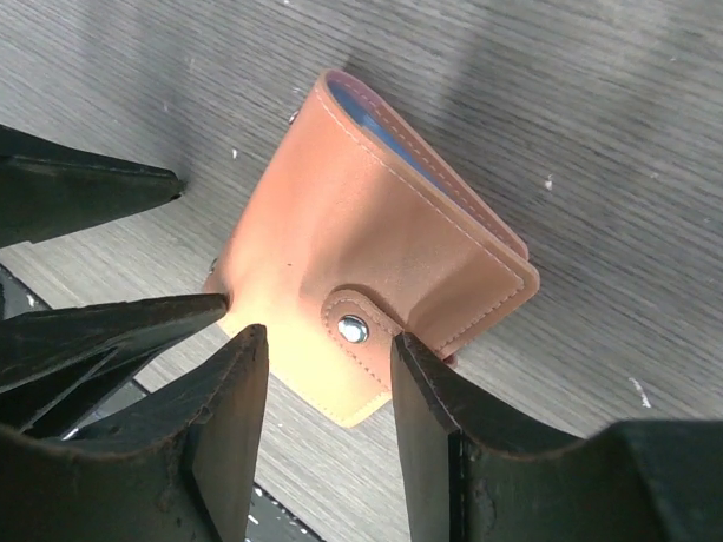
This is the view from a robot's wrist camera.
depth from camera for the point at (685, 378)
130 mm.

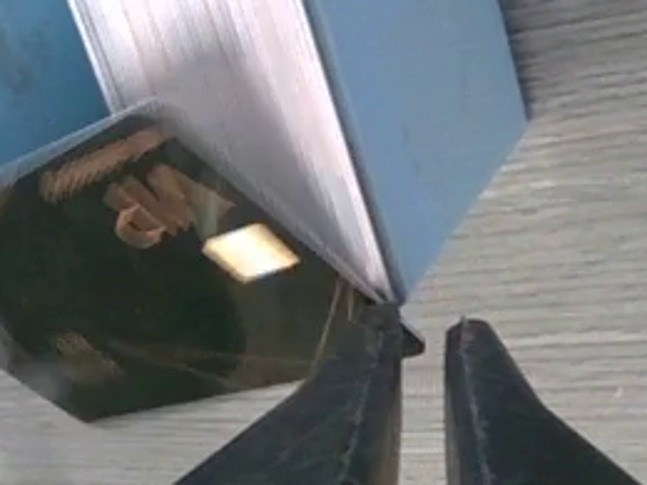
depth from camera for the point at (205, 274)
156 mm.

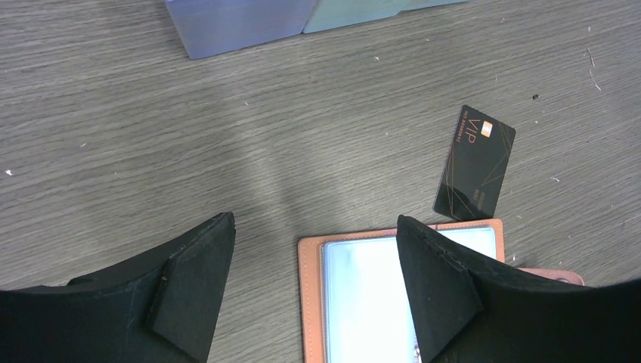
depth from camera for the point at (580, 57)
281 mm.

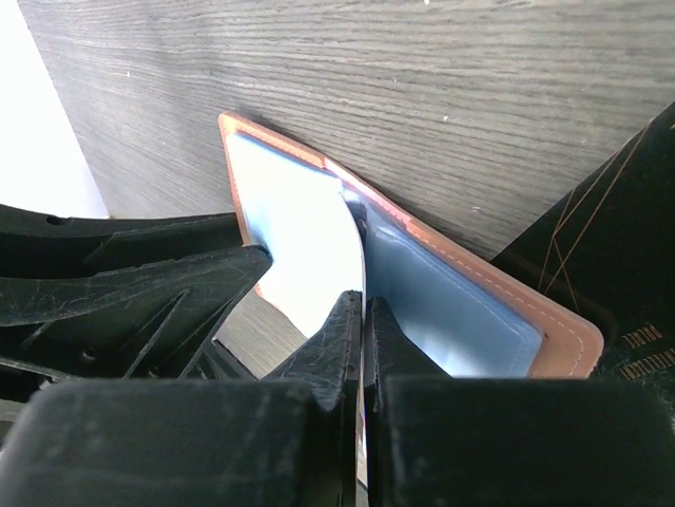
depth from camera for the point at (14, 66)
516 mm.

